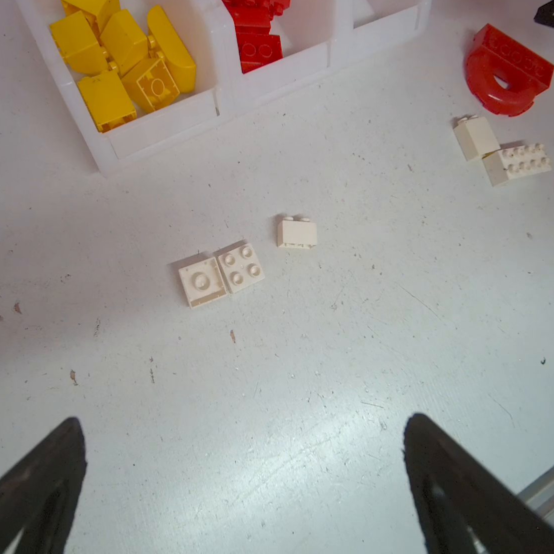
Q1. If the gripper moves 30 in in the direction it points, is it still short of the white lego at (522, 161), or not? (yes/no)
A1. No.

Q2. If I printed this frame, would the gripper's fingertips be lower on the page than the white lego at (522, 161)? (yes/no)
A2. Yes.

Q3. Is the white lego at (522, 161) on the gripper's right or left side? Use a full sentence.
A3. To center on the white lego at (522, 161), the arm must translate right.

